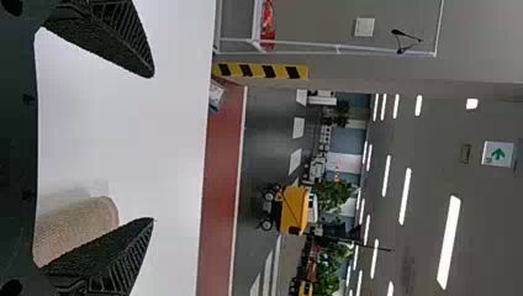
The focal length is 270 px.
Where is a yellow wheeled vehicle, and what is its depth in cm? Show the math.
Location: (285, 215)
Edge pixels: (281, 232), (288, 186)
Size in pixels = √((288 - 281)² + (232 - 186)²) = 47 px
Real size ≈ 76.1 cm
Depth = focal length · real size / size in pixels = 270 · 76.1 / 47 = 437.2 cm
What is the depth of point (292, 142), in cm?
689.7
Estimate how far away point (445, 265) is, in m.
3.503
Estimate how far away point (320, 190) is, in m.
9.072
